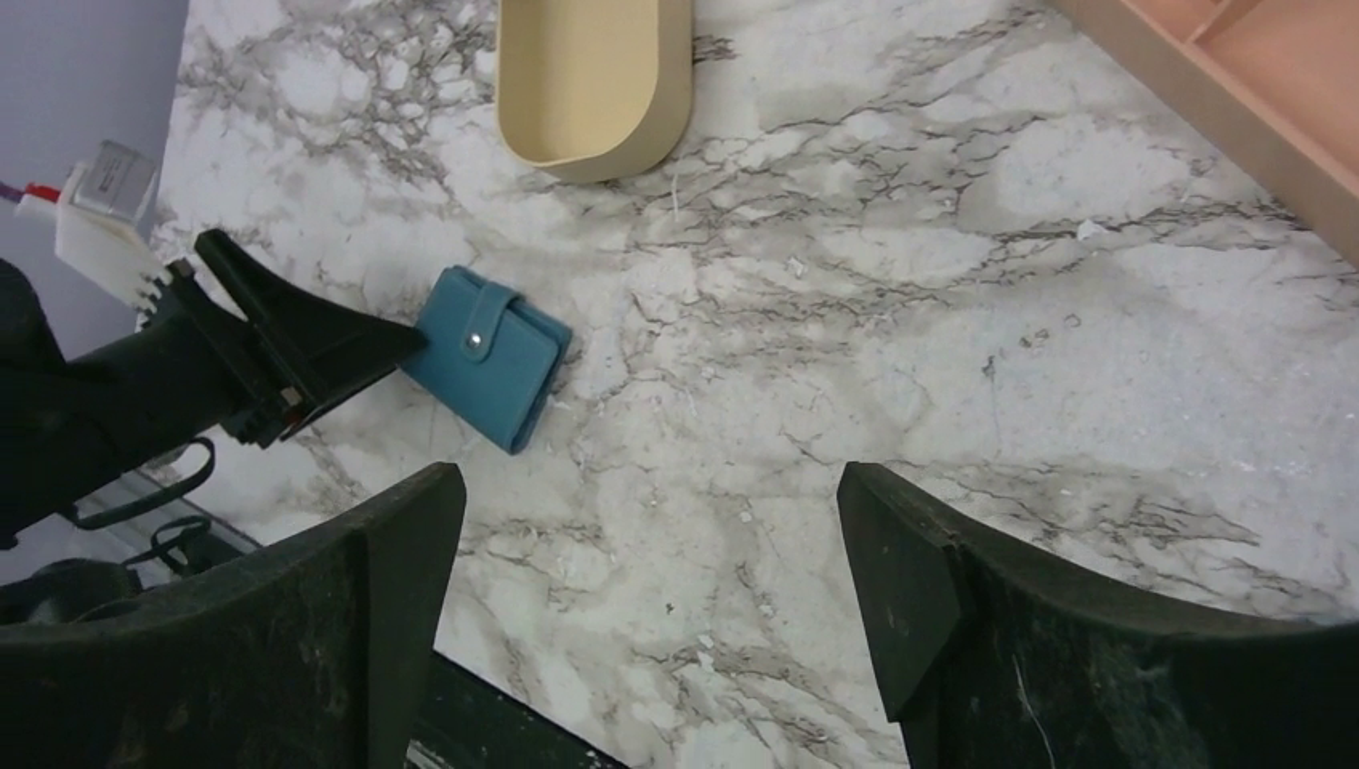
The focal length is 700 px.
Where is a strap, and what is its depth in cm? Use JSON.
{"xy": [497, 295], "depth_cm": 39.6}
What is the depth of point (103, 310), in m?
0.64
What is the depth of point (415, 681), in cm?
12.1
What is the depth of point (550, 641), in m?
0.40
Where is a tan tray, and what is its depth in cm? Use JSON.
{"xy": [596, 55], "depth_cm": 38.8}
